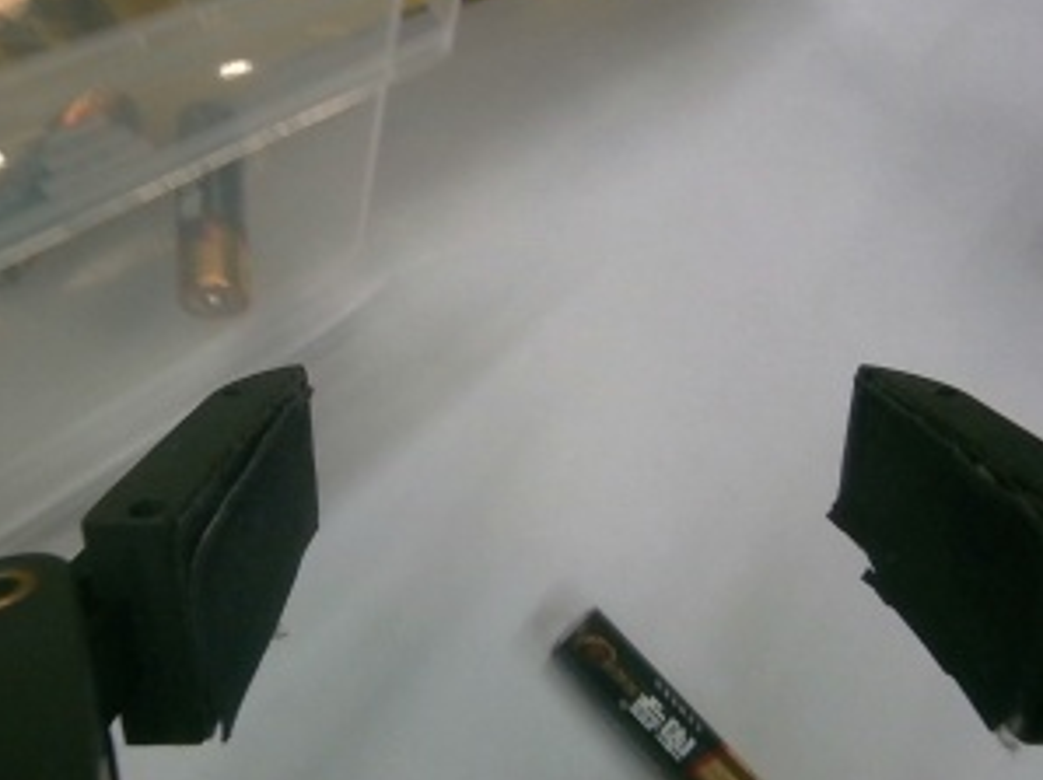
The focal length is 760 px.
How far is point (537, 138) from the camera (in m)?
0.241
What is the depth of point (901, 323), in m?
0.240
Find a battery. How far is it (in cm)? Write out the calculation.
Position in the image: (593, 655)
Edges: (630, 740), (678, 694)
Size in the image = sqrt((678 - 630)^2 + (740 - 694)^2) = 66 px
Physical size: about 1.3 cm
Depth = focal length * physical size / size in the image = 760 * 1.3 / 66 = 15.0 cm
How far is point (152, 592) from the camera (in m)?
0.065
